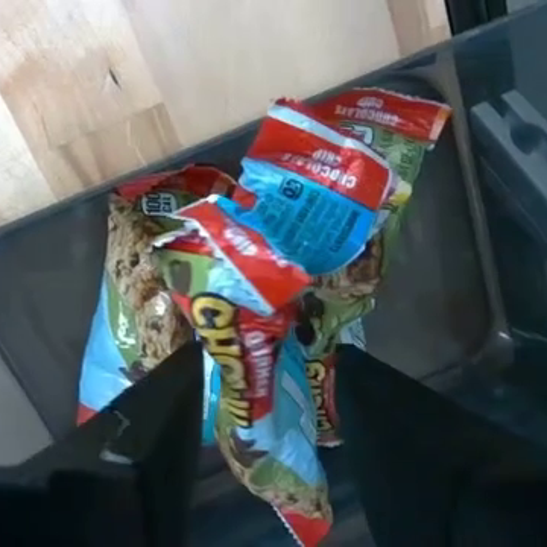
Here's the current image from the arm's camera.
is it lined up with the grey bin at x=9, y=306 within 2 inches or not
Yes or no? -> no
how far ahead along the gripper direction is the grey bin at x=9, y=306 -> 5.5 centimetres
